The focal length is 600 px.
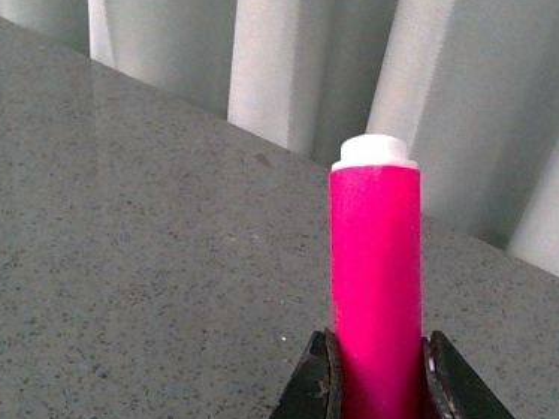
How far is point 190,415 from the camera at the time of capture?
269 mm

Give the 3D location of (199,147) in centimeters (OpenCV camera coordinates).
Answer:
(-6.0, -4.7, 45.6)

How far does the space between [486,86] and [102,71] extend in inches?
13.04

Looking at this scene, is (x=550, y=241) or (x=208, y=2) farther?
(x=208, y=2)

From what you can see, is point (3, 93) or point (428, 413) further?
point (3, 93)

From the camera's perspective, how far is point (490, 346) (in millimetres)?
326

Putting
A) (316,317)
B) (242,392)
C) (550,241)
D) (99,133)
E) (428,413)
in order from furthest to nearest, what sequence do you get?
(99,133) > (550,241) > (316,317) > (242,392) > (428,413)

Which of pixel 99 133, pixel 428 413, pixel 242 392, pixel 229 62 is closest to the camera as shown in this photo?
pixel 428 413

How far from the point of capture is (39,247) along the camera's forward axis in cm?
34.7

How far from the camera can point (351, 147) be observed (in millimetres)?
96

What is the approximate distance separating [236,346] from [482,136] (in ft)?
0.738

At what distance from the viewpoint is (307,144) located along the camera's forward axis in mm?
481

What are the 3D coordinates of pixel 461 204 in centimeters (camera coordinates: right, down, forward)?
(13.7, -0.4, 44.1)

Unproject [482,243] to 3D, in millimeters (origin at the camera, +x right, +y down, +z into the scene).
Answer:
(139, 23, 402)

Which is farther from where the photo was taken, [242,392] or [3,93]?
[3,93]

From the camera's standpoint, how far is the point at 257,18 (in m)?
0.417

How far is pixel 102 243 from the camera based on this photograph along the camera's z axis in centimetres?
35.6

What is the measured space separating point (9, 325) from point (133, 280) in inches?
2.57

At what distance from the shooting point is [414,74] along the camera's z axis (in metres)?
0.373

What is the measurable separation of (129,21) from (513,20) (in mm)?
307

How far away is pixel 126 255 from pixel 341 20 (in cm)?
22.7

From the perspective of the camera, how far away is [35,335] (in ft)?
0.973

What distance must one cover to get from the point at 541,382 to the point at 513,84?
0.188 meters
